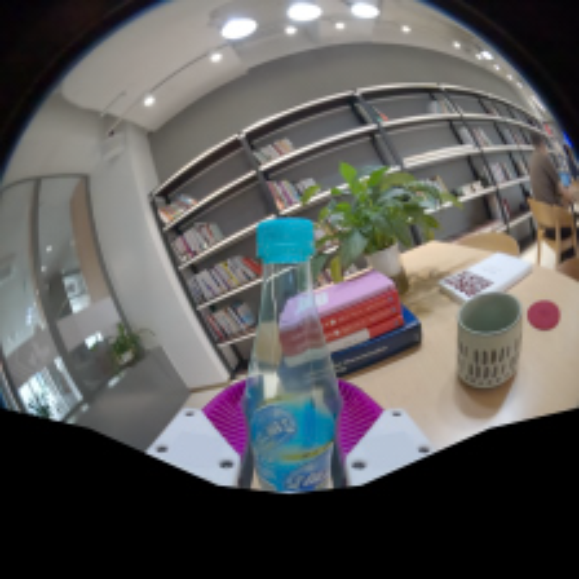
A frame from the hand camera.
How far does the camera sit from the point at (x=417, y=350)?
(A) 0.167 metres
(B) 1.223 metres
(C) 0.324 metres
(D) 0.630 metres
(C) 0.324 metres
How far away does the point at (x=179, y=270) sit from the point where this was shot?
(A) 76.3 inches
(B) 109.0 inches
(A) 76.3 inches
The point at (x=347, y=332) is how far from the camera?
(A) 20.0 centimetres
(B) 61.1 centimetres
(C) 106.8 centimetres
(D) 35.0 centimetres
(D) 35.0 centimetres
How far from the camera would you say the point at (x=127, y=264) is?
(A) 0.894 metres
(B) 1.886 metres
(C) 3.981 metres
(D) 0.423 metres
(B) 1.886 metres
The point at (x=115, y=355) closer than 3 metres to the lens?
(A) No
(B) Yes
(B) Yes
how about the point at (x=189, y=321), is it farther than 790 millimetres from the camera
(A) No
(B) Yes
(B) Yes
